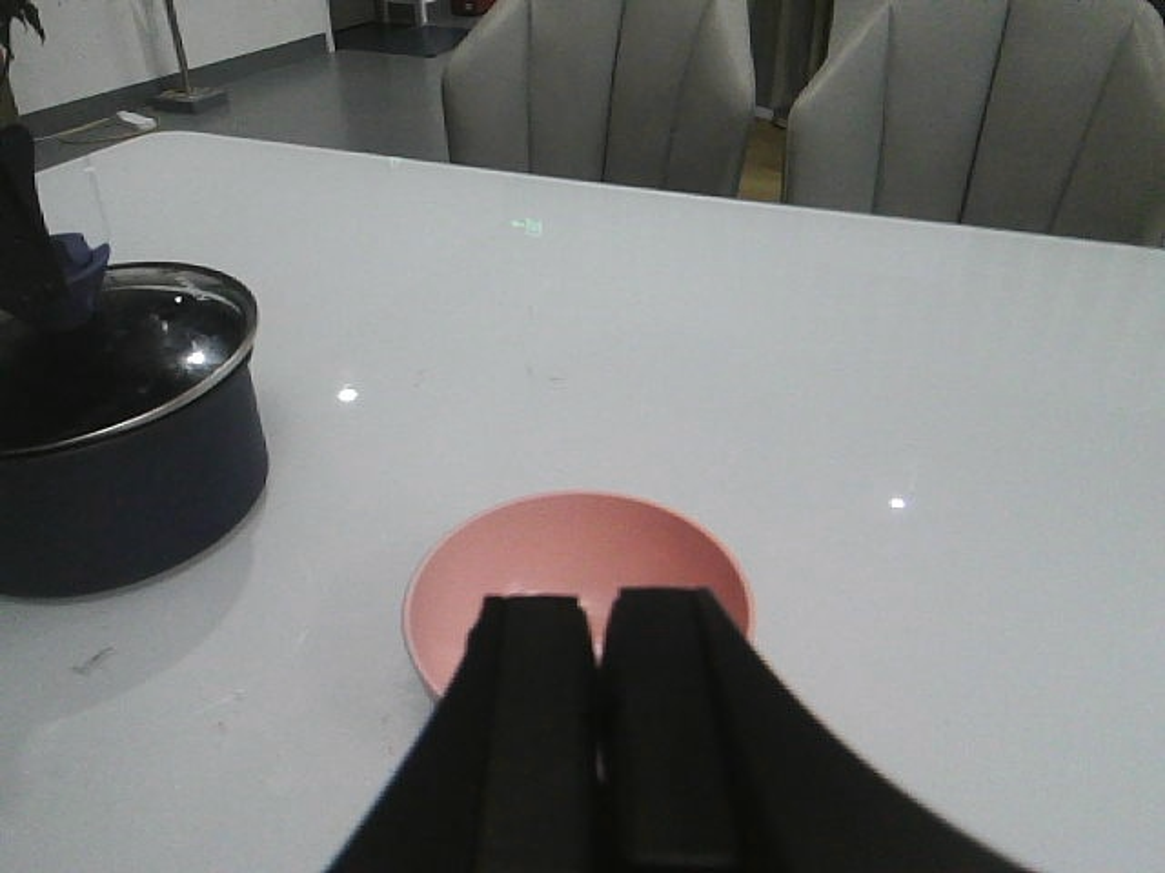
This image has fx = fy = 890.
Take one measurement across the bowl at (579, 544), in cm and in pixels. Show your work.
Physical size ≈ 13.2 cm
Opposite edges: (405, 611), (725, 549)
Size in pixels = sqrt((725 - 405)^2 + (611 - 549)^2) = 326 px
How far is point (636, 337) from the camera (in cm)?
65.4
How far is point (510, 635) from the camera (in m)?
0.10
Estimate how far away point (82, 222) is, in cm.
84.2
